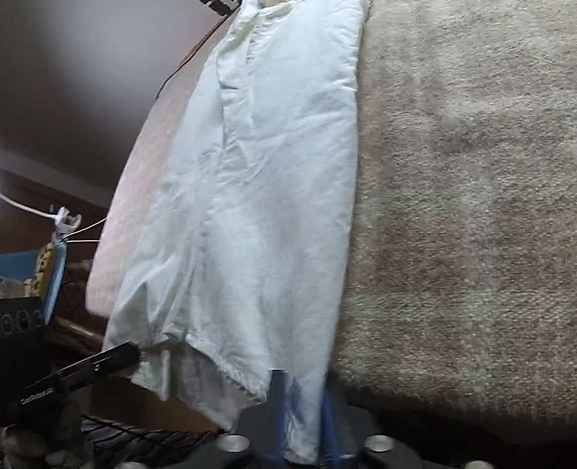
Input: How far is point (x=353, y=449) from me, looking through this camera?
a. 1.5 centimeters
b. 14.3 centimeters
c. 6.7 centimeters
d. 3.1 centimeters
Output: c
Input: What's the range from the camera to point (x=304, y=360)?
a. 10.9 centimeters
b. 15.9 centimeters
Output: a
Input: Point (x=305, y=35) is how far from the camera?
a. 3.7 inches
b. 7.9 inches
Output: b
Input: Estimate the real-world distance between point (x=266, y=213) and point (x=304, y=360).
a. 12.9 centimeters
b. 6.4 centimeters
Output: b
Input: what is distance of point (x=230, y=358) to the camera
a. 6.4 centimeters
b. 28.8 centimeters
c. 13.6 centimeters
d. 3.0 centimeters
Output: c
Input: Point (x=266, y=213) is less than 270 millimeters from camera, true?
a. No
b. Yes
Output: b
